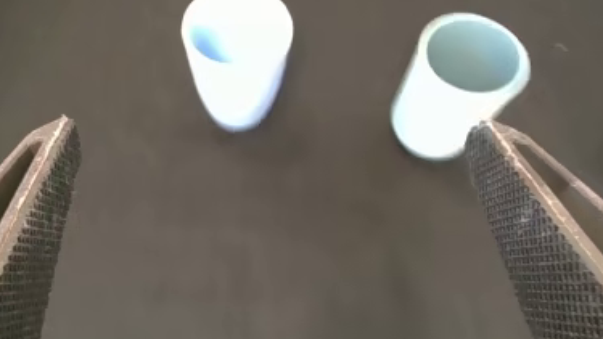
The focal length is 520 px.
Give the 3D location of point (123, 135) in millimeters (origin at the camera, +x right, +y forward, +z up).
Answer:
(-155, 434, 29)

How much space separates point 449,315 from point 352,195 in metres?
0.112

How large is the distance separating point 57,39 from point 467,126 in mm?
378

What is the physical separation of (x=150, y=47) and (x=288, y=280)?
0.842 feet

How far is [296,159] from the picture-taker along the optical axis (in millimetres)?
439

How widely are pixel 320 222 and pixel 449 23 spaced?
17.3 centimetres

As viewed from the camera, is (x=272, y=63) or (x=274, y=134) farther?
(x=274, y=134)

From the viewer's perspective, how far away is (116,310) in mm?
365

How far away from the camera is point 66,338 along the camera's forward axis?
0.352 metres

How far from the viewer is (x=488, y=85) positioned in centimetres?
40.6

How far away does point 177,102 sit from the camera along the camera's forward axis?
455mm

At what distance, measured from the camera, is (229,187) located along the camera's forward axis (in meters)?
0.421

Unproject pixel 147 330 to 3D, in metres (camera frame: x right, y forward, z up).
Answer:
(-0.111, 0.362, -0.115)

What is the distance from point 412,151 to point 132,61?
0.868ft

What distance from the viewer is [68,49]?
0.474 m

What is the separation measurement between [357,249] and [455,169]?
11.1 centimetres

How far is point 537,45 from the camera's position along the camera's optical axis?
0.515 metres

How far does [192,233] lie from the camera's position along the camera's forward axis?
1.312 ft

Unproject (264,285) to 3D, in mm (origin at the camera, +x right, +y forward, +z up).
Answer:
(-28, 386, -86)

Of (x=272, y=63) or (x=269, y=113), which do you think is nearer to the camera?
(x=272, y=63)
